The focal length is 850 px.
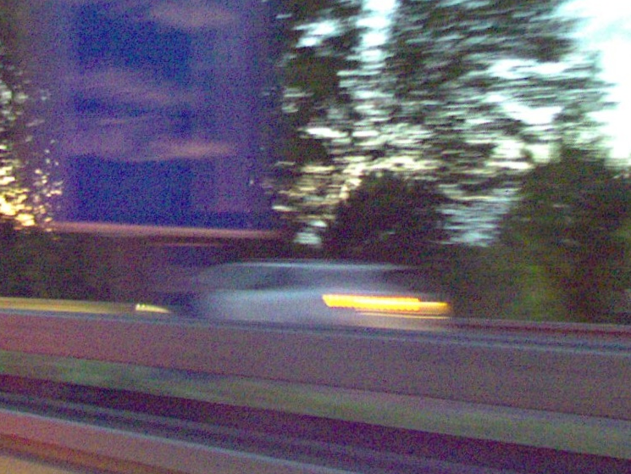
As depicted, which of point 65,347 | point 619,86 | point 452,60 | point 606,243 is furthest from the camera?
point 606,243

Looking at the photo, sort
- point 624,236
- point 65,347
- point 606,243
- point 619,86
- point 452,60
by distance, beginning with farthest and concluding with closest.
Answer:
1. point 624,236
2. point 606,243
3. point 619,86
4. point 452,60
5. point 65,347

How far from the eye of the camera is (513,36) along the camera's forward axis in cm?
1993

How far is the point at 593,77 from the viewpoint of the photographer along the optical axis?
17.9m

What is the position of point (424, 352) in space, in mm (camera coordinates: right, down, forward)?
(1391, 1508, 12062)

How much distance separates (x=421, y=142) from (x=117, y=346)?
712 cm

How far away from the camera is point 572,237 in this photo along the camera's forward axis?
95.4 ft

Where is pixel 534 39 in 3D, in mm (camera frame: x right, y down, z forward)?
(4238, -3865, 18481)

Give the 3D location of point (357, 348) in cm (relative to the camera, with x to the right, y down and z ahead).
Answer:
(52, 150, 1220)

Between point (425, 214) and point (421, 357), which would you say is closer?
point (421, 357)

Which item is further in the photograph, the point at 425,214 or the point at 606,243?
the point at 606,243

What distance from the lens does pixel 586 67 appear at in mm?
19515

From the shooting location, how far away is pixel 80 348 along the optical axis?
1631 centimetres

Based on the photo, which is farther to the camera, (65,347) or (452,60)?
(452,60)

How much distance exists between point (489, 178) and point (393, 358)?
743 cm

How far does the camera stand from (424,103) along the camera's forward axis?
62.8 feet

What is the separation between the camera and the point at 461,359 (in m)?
11.6

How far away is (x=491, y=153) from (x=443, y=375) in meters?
5.87

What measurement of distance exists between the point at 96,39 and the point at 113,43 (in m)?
0.16

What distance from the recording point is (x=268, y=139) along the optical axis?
632 centimetres

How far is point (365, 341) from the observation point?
12.1 meters

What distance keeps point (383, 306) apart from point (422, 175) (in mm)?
5520

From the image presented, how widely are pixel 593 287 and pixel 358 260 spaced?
1788cm
